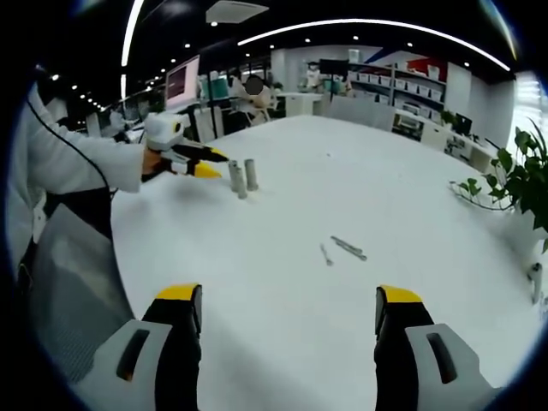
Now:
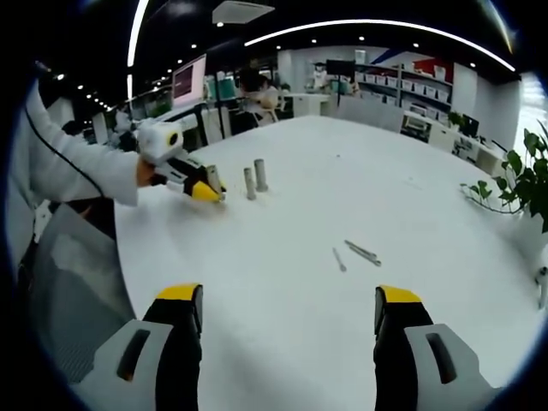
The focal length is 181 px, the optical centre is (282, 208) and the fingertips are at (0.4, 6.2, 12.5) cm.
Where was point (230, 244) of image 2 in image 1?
[223, 238]
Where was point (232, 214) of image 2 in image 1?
[225, 210]
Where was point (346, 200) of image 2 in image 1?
[334, 198]
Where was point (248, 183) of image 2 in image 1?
[239, 182]
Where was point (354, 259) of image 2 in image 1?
[341, 254]
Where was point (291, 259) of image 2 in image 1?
[281, 254]
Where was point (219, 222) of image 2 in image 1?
[213, 217]
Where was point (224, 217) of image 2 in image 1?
[218, 212]
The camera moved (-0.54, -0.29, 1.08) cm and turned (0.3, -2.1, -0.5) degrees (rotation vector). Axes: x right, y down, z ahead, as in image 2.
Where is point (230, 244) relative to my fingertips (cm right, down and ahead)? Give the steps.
Same point in image 1: (223, 238)
Lens distortion: small
Without the rotation = (223, 238) rotated by (-0.3, 2.1, 0.5) degrees = (230, 238)
Disparity in y = 238 − 244 = -6 px, too small to triangulate
Depth ≈ 25.6 cm
Right of the camera ≈ -7.6 cm
Down from the camera ≈ 5.3 cm
From the fingertips = (right, down, depth) − fingertips = (-7.6, 5.3, 25.6) − (0.4, 6.2, 12.5) = (-8.0, -0.9, 13.1) cm
Between the fingers? no
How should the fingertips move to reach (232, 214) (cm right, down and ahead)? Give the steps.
Same point in image 1: (225, 210)
Lens distortion: small
Without the rotation = (225, 210) rotated by (-0.3, 2.1, 0.5) degrees = (232, 210)
Disparity in y = 210 − 214 = -4 px, too small to triangulate
Depth ≈ 31.0 cm
Right of the camera ≈ -8.7 cm
Down from the camera ≈ 1.1 cm
From the fingertips = (right, down, depth) − fingertips = (-8.7, 1.1, 31.0) − (0.4, 6.2, 12.5) = (-9.1, -5.1, 18.5) cm
Between the fingers? no
